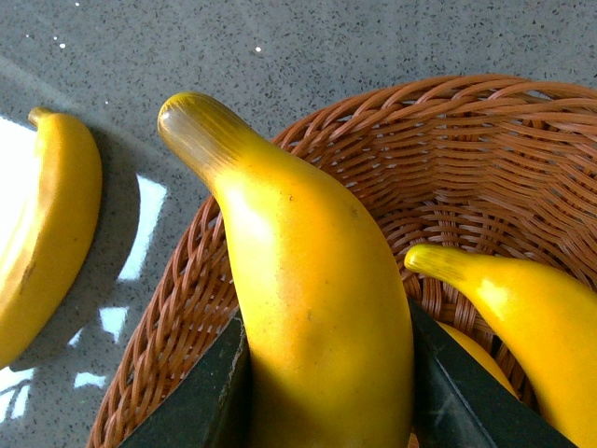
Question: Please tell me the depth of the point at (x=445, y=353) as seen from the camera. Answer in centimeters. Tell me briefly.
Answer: The point at (x=445, y=353) is at a depth of 7.8 cm.

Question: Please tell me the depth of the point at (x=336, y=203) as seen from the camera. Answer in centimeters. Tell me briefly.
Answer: The point at (x=336, y=203) is at a depth of 8.0 cm.

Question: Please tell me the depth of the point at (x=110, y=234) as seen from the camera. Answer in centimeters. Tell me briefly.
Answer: The point at (x=110, y=234) is at a depth of 24.6 cm.

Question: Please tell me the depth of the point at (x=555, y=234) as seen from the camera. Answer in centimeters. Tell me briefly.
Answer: The point at (x=555, y=234) is at a depth of 16.5 cm.

